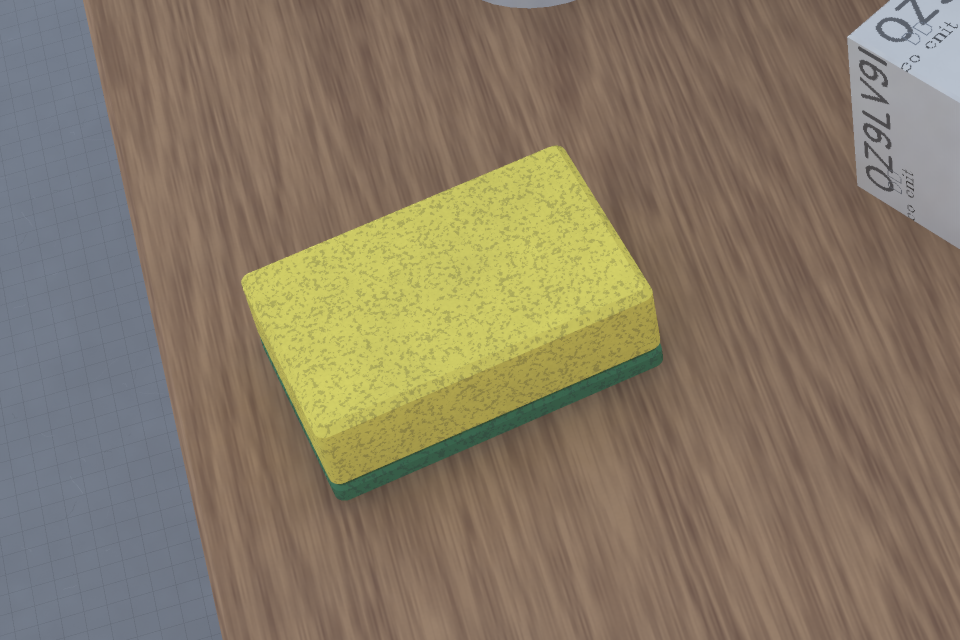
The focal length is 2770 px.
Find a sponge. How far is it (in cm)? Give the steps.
Position in the image: (453, 321)
Endpoints: (285, 392), (624, 245)
Apparent size = sqrt((624 - 285)**2 + (392 - 245)**2) = 369 px
Physical size ~ 8.8 cm
Distance = focal length * physical size / apparent size = 2770 * 8.8 / 369 = 66.1 cm
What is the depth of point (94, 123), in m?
1.670
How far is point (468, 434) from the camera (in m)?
0.663
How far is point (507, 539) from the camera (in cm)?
64.9
